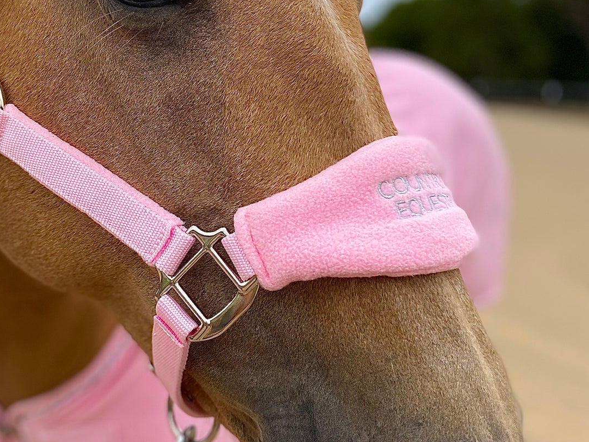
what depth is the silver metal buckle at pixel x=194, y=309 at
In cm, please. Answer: 54.0
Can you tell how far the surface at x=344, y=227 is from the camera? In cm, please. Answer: 50.9
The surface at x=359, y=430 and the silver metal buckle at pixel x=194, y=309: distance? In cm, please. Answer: 11.0
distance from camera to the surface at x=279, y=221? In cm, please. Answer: 51.3
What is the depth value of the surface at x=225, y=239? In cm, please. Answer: 52.9
